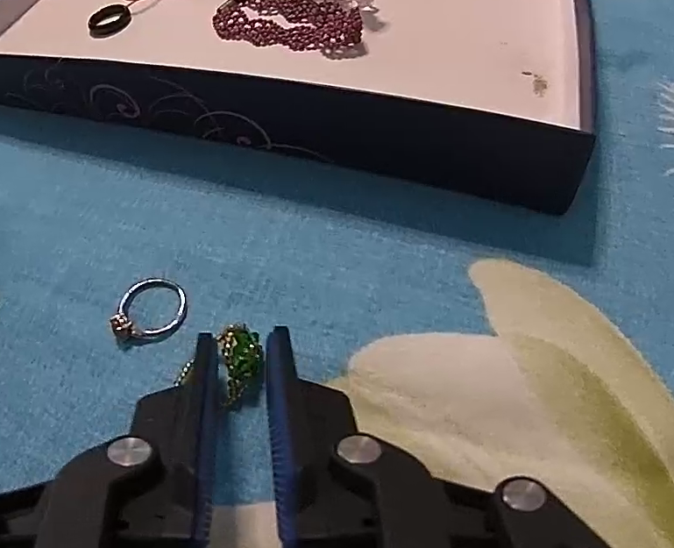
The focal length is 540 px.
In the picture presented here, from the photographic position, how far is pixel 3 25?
0.238 metres

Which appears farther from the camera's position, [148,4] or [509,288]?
[148,4]

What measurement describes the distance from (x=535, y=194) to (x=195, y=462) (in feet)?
0.380

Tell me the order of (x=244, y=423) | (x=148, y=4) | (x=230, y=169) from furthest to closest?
(x=148, y=4), (x=230, y=169), (x=244, y=423)

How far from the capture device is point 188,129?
0.173 m

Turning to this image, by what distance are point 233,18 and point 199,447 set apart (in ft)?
0.635

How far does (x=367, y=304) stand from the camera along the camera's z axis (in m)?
0.139

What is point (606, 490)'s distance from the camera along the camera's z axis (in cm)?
10.7

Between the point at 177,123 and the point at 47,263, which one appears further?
the point at 177,123

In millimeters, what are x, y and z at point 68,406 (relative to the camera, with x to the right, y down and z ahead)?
(-68, 36, 125)

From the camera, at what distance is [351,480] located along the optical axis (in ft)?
0.240

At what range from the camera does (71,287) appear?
146 mm

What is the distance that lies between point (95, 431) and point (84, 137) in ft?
0.380

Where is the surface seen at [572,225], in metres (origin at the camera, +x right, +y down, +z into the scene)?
(0.070, -0.012, 0.148)

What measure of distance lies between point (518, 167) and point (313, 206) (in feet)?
0.198

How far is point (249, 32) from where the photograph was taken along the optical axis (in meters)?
0.205

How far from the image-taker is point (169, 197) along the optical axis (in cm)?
16.2

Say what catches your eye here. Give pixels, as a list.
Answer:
- silver ring [150,308]
- green beaded ring [238,355]
